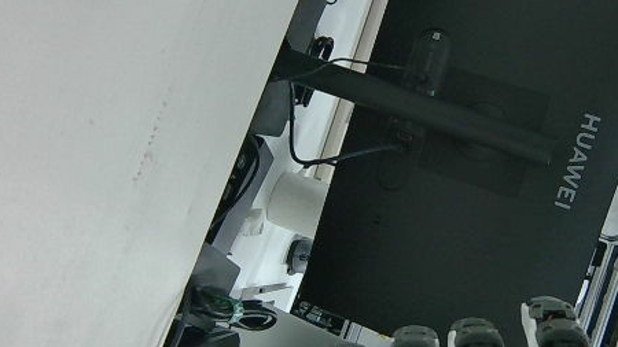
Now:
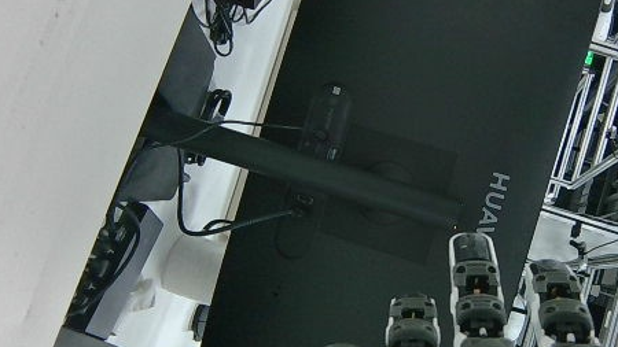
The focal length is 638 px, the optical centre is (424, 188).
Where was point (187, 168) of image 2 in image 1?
[294, 107]
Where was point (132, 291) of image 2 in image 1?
[246, 217]
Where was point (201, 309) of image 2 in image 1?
[295, 244]
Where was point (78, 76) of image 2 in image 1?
[238, 3]
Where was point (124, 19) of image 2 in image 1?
out of view
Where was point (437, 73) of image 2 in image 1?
[533, 19]
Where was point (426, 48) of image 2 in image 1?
out of view
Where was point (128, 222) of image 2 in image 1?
[248, 151]
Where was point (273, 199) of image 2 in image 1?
[375, 136]
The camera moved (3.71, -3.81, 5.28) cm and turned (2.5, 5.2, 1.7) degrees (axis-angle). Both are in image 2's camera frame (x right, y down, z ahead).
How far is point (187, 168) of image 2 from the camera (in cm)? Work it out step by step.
Match in image 1: (294, 107)
Lens distortion: small
With the camera's turn undone = (294, 107) rotated by (-2.5, -5.2, -1.7) degrees = (231, 138)
Disparity in x = 231 − 187 = 44 px
Pixels from centre = 231 − 424 = -193 px
Depth = (focal length × move right − pixels from centre × move ahead) / disparity = (638 × 3.71 − (-193) × 5.28) / 44 = (2366.98 − (-1019.04)) / 44 = 3386.02 / 44 = 77.0 cm
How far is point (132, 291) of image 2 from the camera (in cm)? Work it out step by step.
Match in image 1: (246, 217)
Lens distortion: small
With the camera's turn undone = (246, 217) rotated by (-2.5, -5.2, -1.7) degrees = (183, 253)
Disparity in x = 183 − 132 = 51 px
Pixels from centre = 183 − 424 = -241 px
Depth = (focal length × move right − pixels from centre × move ahead) / disparity = (638 × 3.71 − (-241) × 5.28) / 51 = (2366.98 − (-1272.48)) / 51 = 3639.46 / 51 = 71.4 cm
